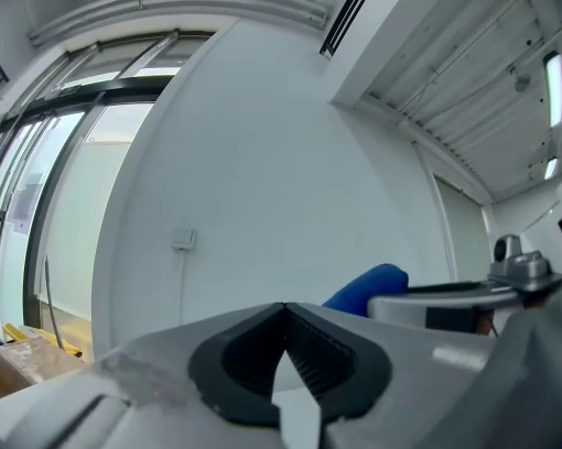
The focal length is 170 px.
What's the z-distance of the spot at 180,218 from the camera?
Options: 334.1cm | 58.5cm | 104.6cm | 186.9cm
58.5cm

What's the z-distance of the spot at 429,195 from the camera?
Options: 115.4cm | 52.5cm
115.4cm

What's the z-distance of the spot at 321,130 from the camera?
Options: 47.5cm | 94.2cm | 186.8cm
94.2cm

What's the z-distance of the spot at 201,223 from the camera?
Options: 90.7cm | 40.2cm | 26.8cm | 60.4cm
60.4cm

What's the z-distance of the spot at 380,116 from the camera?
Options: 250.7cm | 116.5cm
116.5cm

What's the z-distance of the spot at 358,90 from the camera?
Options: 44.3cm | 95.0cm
95.0cm

